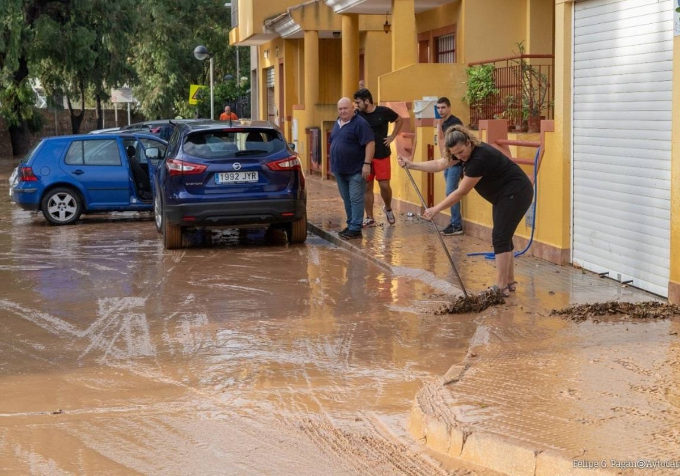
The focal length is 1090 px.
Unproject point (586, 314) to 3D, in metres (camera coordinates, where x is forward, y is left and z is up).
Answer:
(9.01, -2.04, -0.63)

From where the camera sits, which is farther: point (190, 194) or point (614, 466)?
point (190, 194)

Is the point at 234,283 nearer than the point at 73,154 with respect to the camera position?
Yes

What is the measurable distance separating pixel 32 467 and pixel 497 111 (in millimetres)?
13591

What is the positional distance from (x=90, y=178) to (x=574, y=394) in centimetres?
1288

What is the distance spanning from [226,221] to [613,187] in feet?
17.1

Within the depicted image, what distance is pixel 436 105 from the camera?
15836 mm

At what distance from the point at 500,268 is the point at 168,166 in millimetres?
5443

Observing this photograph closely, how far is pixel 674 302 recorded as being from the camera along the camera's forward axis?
30.7 feet

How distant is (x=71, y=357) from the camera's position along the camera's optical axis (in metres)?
8.05

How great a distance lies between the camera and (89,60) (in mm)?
41031

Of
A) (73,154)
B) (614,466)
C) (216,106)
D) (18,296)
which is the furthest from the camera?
(216,106)

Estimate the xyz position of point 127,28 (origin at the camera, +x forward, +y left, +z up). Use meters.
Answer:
(42.41, 8.24, 8.15)

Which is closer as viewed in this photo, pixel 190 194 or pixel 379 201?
pixel 190 194

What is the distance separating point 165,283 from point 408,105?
28.8ft

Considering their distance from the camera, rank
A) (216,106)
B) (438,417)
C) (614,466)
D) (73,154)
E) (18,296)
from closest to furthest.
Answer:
(614,466) → (438,417) → (18,296) → (73,154) → (216,106)

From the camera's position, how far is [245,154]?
45.9 feet

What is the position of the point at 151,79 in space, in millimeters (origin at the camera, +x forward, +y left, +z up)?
(57969, 10030, 8406)

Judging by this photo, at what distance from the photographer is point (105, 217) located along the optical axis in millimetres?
19609

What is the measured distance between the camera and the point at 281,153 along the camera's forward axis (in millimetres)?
14148

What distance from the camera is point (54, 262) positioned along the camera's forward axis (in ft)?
44.4

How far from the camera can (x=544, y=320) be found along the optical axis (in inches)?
352

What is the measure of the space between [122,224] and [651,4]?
1085cm
